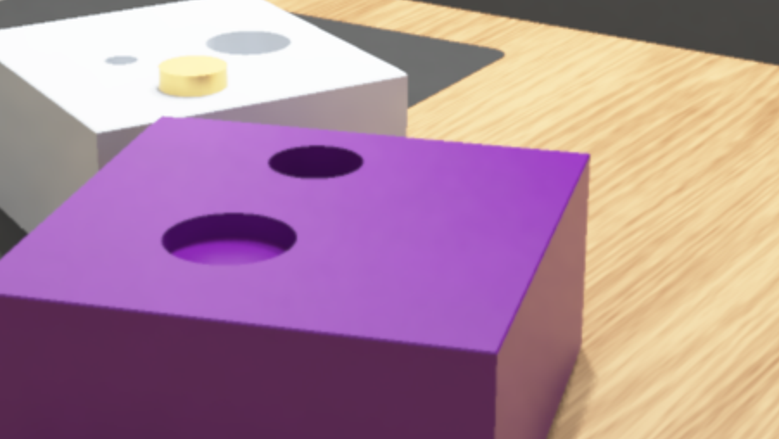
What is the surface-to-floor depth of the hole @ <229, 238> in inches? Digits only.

0.3

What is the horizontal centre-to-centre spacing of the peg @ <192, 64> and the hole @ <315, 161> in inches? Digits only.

3.7

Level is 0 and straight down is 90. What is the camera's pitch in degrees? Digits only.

22

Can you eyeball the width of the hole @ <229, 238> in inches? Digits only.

1.4

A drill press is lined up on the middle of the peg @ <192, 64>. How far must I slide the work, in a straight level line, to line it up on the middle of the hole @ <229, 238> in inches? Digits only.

5.6

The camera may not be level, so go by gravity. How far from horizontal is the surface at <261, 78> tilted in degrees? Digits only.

0

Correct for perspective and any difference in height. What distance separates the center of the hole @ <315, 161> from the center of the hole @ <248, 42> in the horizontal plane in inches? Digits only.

5.3

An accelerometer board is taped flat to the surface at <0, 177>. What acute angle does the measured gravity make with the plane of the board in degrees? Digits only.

0

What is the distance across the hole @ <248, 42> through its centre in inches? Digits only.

1.2

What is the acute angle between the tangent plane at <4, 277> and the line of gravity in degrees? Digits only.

90

